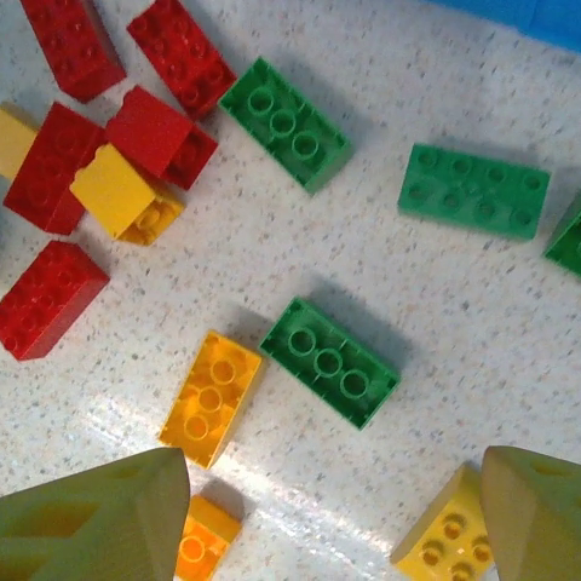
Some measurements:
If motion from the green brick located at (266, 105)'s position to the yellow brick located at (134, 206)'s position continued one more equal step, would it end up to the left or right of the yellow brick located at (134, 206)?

Left

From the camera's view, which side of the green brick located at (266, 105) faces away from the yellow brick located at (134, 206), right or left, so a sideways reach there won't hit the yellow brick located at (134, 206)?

Right

